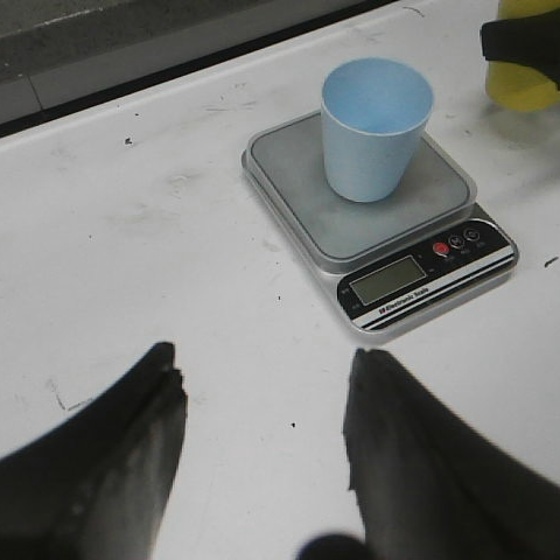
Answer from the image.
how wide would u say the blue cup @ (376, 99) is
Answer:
7.1 centimeters
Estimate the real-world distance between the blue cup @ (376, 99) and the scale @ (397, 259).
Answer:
11.8 centimeters
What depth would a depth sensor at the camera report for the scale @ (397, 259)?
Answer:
42.4 centimeters
